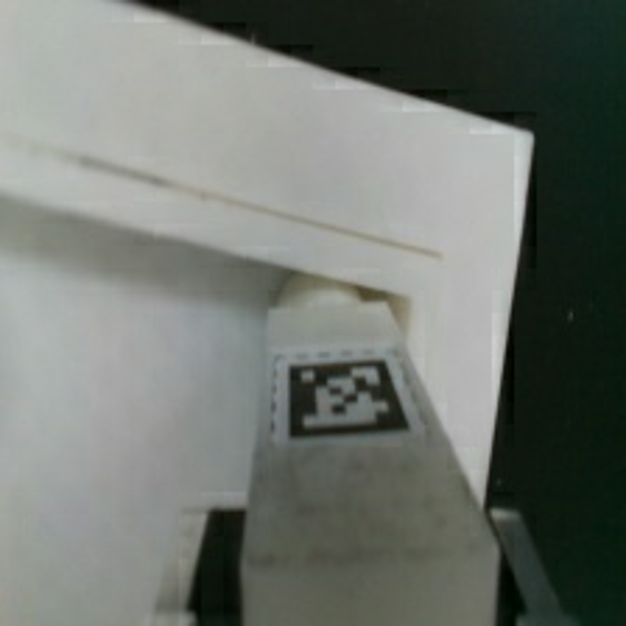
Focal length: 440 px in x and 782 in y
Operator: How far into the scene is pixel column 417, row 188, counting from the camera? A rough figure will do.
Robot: 11 centimetres
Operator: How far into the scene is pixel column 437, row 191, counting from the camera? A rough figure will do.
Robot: 11 centimetres
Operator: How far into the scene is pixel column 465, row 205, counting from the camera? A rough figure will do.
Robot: 11 centimetres
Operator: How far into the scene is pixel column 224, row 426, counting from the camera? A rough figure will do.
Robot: 14 centimetres
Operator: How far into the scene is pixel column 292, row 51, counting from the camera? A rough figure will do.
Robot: 13 centimetres
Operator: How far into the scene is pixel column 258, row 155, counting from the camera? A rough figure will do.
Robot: 11 centimetres
